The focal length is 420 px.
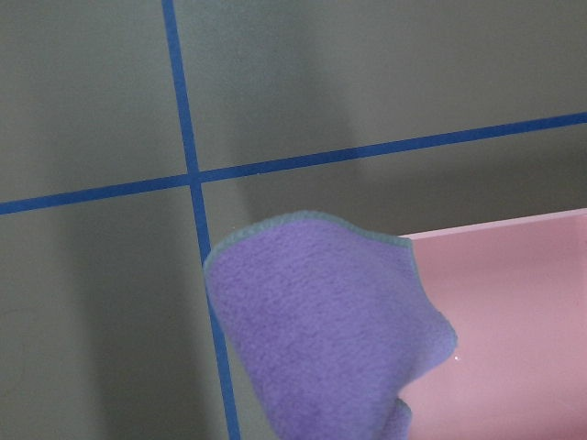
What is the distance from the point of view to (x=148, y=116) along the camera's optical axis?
1.234ft

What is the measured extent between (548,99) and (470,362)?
0.25 m

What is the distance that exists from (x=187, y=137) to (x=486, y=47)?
285 mm

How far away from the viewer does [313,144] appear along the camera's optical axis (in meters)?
0.38

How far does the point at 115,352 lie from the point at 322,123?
0.899 ft

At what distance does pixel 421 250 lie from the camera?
0.38 meters

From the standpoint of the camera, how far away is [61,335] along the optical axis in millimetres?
371

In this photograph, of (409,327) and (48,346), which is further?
(48,346)

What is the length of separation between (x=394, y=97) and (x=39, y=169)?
1.056ft

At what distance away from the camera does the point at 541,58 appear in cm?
39.1

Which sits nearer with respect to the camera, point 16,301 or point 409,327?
point 409,327

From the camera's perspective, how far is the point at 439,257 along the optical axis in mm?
383

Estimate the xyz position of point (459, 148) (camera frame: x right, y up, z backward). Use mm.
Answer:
(151, 64, -388)

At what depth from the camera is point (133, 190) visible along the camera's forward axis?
0.38 m

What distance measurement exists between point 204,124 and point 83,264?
0.16 meters

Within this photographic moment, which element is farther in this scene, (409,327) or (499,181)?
(499,181)

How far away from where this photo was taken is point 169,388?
0.37 meters

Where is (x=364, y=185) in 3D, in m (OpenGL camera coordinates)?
(0.063, 0.030, -0.384)

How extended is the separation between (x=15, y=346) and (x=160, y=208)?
0.572ft

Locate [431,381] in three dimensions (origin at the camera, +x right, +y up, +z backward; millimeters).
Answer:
(123, -147, -382)

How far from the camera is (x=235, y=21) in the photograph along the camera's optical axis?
0.38m
